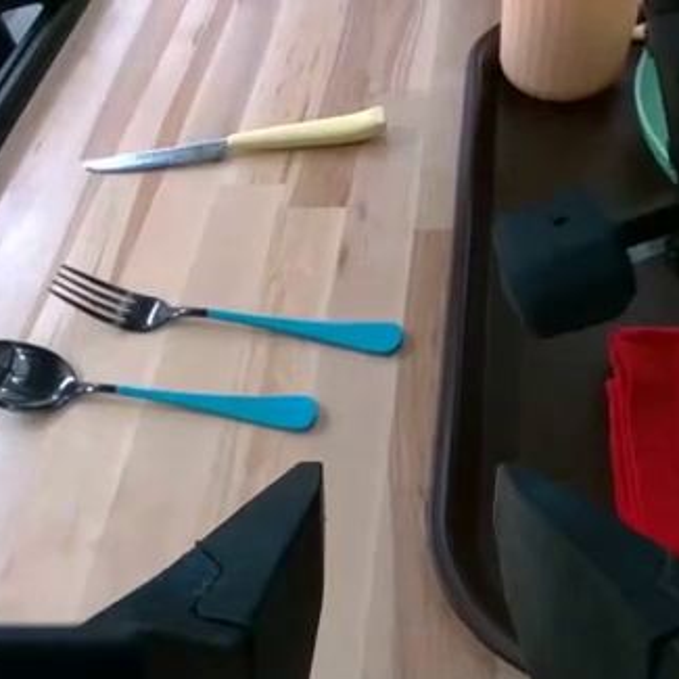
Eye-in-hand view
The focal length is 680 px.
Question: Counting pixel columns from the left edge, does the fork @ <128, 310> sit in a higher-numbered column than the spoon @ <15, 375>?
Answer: Yes.

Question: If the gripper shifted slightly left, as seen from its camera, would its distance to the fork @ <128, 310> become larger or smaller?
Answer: Smaller.

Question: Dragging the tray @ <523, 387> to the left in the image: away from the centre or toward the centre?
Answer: Toward the centre.

